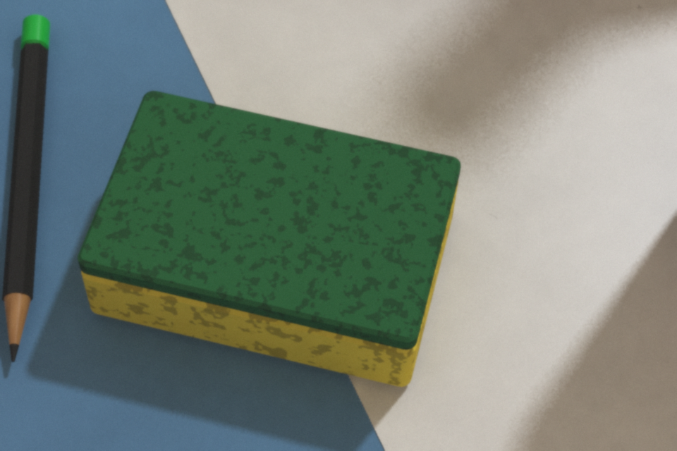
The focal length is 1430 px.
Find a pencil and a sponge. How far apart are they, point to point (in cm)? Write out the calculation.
Pencil: pixel (25, 177), depth ≈ 39.8 cm
Sponge: pixel (271, 237), depth ≈ 36.5 cm
Offset across the image ≈ 7.2 cm
Depth offset = 39.8 - 36.5 = 3.3 cm
Distance = sqrt(offset across the image^2 + depth offset^2) = sqrt(7.2^2 + 3.3^2) = 7.9 cm
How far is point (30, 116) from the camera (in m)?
0.409
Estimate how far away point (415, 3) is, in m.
0.444
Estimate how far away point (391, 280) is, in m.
0.359
